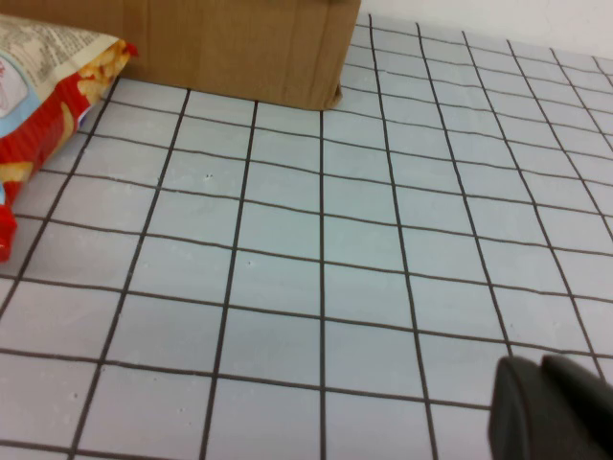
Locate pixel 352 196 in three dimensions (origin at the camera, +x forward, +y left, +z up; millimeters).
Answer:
(375, -31, 30)

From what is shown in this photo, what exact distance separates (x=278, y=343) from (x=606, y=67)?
52.6 cm

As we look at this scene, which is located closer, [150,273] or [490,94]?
[150,273]

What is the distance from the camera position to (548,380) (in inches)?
4.03

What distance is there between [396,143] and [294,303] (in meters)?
0.182

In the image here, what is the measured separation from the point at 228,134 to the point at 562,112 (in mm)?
311

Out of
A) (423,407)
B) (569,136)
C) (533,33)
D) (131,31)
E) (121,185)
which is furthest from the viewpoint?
(533,33)

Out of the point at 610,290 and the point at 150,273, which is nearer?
the point at 150,273

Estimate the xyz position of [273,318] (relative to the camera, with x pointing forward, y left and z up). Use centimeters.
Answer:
(29.1, 1.6, -3.8)

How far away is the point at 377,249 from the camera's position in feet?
1.126

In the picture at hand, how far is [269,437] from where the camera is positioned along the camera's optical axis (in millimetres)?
246

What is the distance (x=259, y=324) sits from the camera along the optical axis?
286 mm

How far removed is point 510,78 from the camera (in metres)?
0.550

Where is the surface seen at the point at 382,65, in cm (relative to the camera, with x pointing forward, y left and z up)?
(51.5, -6.9, 15.6)

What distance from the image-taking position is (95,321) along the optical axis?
0.882ft

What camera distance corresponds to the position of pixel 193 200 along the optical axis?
1.117 ft

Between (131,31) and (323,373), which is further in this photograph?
(131,31)

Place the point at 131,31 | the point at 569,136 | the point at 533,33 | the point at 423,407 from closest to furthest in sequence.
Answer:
the point at 423,407, the point at 131,31, the point at 569,136, the point at 533,33

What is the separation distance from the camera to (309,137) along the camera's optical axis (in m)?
0.412

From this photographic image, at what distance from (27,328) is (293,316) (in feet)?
0.401

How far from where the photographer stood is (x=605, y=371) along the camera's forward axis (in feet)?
1.028

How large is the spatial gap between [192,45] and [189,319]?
0.210m

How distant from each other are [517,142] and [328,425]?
31.0cm
